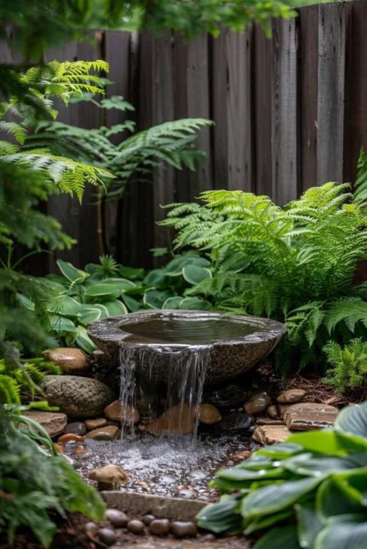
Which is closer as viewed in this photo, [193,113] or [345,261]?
[345,261]

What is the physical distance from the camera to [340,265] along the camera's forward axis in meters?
4.62

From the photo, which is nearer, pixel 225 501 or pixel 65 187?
pixel 225 501

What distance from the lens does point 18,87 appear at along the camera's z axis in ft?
8.00

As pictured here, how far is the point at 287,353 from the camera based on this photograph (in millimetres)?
4626

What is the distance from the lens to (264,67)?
18.0 feet

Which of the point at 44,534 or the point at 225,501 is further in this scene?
the point at 225,501

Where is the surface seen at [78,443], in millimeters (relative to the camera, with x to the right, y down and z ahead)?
(-593, 959, 4198)

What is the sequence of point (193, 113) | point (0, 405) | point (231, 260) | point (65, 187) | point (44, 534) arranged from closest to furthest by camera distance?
point (44, 534) → point (0, 405) → point (65, 187) → point (231, 260) → point (193, 113)

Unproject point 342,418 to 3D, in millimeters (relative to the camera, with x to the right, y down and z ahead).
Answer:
(549, 498, 2565)

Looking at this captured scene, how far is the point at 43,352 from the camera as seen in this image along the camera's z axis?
4850 mm

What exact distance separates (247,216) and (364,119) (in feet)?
3.29

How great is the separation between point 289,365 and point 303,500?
7.84 feet

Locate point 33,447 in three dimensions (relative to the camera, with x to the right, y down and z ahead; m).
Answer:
(-0.53, 0.62, 2.63)

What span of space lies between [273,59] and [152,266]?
84.0 inches

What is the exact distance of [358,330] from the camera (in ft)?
14.9

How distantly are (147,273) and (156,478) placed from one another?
268 cm

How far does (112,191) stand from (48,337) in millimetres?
4184

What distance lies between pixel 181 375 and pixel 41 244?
2655 mm

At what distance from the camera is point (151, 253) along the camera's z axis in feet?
21.6

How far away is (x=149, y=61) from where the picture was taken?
6.51 metres

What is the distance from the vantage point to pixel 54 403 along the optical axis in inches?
175

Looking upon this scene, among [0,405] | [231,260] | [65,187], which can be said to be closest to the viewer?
[0,405]
